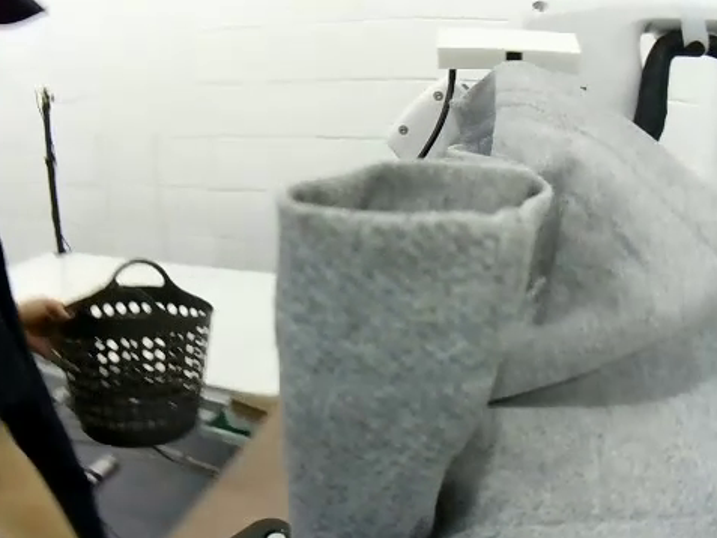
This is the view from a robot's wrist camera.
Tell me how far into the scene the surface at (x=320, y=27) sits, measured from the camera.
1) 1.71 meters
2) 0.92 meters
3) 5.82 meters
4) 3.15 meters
1)

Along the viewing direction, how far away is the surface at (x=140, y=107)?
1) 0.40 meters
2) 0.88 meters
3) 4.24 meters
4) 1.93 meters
4)

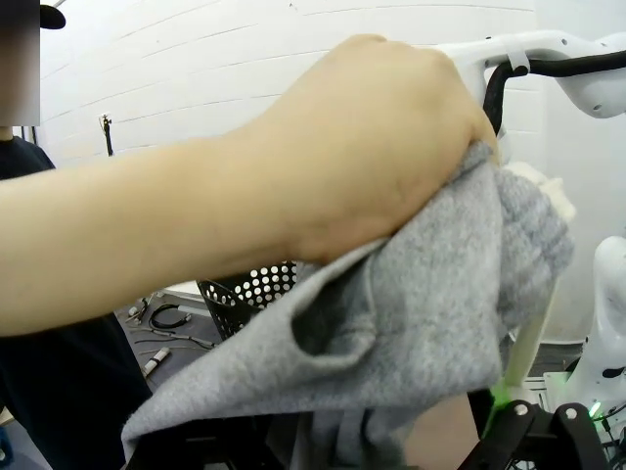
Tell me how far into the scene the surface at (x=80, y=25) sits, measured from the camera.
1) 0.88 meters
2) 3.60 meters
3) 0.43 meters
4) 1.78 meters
4)

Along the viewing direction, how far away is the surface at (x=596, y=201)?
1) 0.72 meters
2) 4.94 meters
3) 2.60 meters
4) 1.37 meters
4)

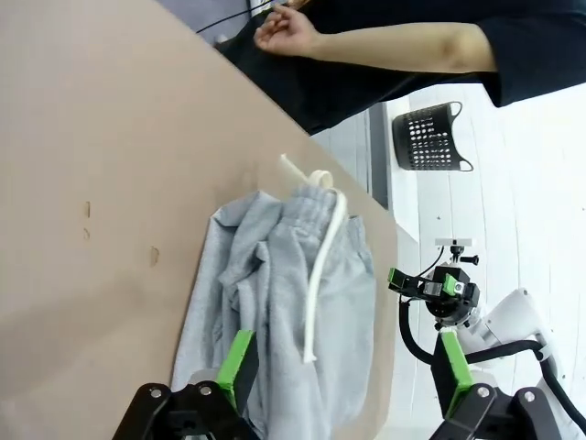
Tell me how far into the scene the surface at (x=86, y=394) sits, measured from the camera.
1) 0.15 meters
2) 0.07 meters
1)

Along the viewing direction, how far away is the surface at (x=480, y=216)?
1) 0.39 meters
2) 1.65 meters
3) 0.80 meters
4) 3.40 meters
2)

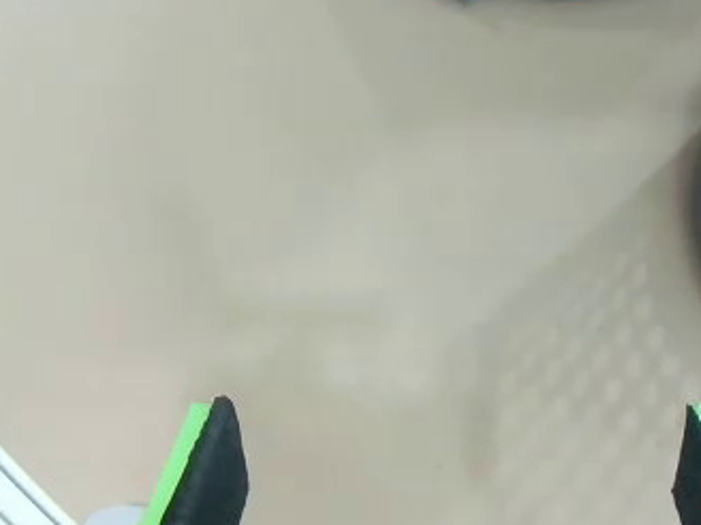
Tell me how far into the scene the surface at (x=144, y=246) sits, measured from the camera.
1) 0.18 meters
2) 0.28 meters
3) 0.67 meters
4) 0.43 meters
4)

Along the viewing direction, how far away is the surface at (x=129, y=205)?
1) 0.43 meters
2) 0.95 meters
1)

